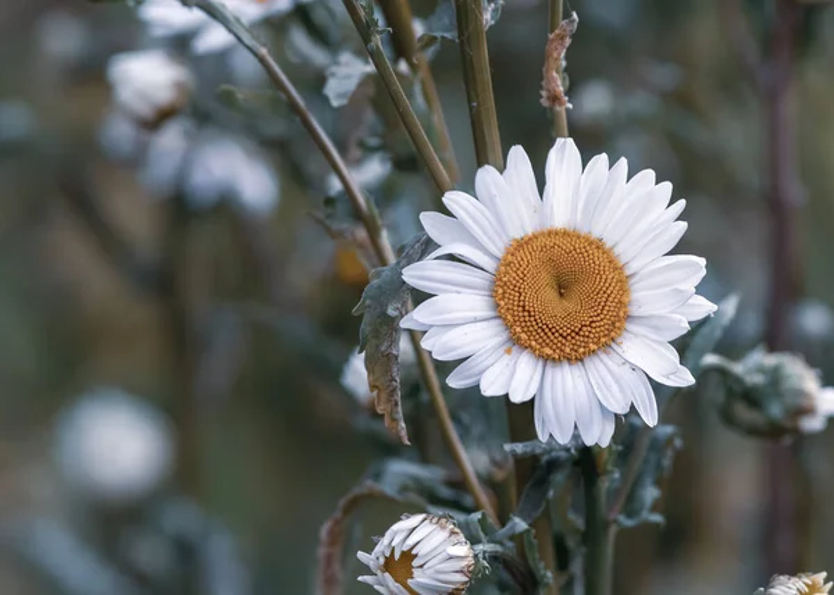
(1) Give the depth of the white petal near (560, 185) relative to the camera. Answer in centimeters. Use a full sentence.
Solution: Seen from the camera, the white petal near (560, 185) lies at a depth of 22.2 centimetres.
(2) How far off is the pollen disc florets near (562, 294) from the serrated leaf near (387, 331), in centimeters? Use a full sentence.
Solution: As the crow flies, the serrated leaf near (387, 331) to the pollen disc florets near (562, 294) is 2.7 centimetres.
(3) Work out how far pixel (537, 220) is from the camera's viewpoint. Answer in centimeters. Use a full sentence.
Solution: Seen from the camera, pixel (537, 220) lies at a depth of 22.4 centimetres.
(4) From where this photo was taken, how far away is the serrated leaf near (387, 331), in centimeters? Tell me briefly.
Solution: The depth of the serrated leaf near (387, 331) is 21.8 centimetres.
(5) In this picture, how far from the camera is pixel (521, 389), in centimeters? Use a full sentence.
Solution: From where the picture was taken, pixel (521, 389) is about 21.7 centimetres away.
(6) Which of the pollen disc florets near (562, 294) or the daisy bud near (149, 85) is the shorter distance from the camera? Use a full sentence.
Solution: Of the pollen disc florets near (562, 294) and the daisy bud near (149, 85), the lower depth value goes to the pollen disc florets.
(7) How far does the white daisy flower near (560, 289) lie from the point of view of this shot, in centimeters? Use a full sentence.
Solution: The photo places the white daisy flower near (560, 289) at a depth of 22.6 centimetres.
